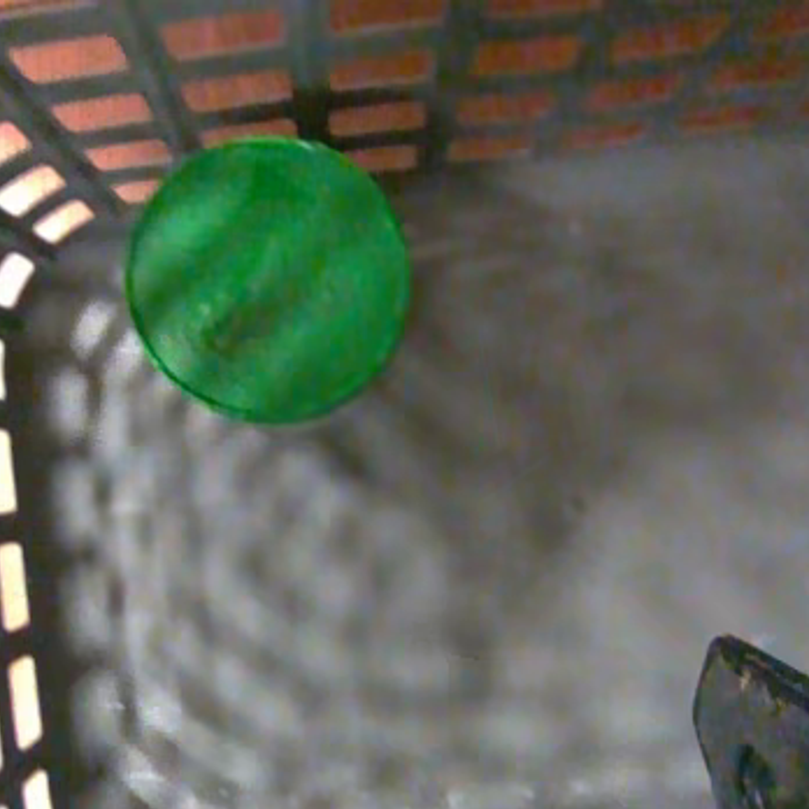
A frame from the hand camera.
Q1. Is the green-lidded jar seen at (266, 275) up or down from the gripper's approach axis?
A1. Up.

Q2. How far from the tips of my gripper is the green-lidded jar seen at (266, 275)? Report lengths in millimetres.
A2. 99 millimeters.

